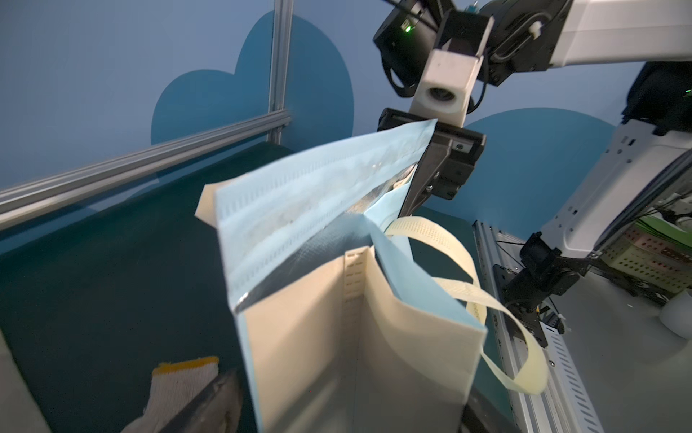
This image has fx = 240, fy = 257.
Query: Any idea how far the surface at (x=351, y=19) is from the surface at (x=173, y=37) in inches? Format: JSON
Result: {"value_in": 16.2}
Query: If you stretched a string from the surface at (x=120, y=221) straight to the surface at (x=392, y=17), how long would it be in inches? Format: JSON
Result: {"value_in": 18.4}
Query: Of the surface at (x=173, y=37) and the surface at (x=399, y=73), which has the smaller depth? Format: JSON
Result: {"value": "surface at (x=399, y=73)"}
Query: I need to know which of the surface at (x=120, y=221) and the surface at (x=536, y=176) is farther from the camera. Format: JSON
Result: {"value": "surface at (x=536, y=176)"}
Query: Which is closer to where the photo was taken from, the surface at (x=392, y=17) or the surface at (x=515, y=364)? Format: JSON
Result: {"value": "surface at (x=392, y=17)"}
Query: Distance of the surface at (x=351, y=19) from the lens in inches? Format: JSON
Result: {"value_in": 23.9}
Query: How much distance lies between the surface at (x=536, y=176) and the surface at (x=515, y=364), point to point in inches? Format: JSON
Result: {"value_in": 19.4}
